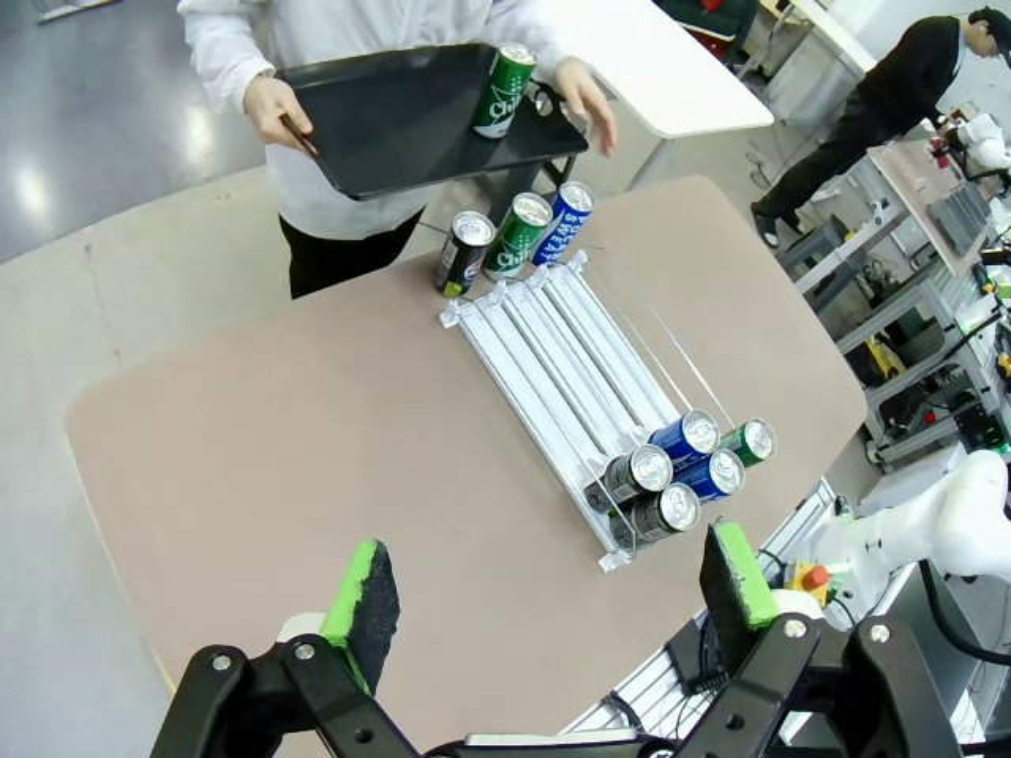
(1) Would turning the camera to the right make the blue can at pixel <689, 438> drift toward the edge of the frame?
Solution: No
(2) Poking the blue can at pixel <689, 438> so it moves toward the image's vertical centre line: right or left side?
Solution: Right
